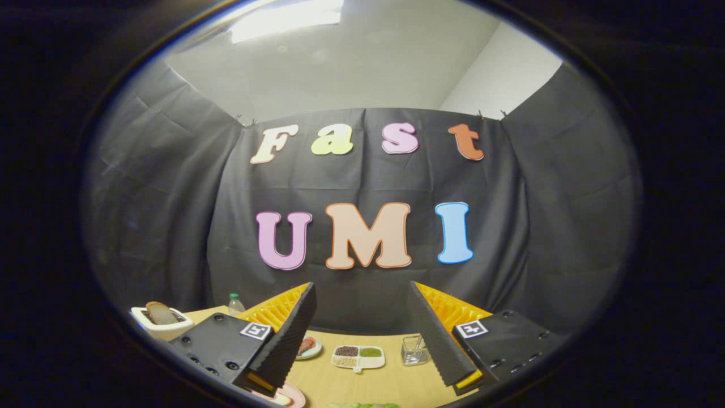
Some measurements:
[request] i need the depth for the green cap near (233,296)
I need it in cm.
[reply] approximately 41.6 cm
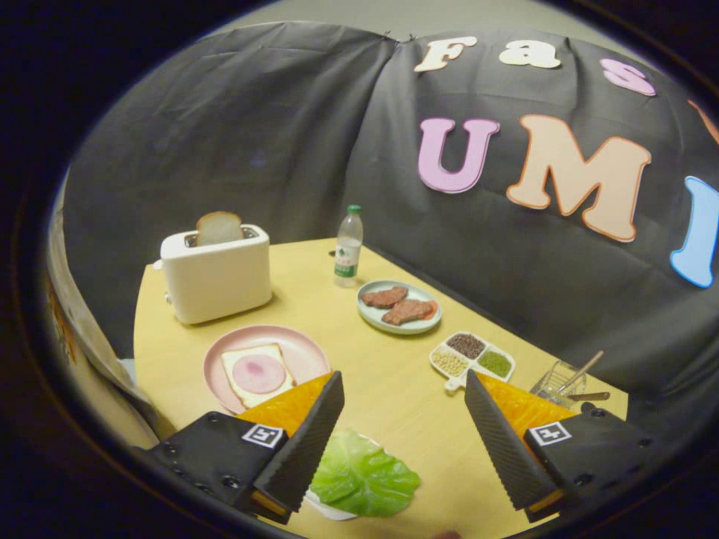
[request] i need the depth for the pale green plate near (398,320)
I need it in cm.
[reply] approximately 51.7 cm
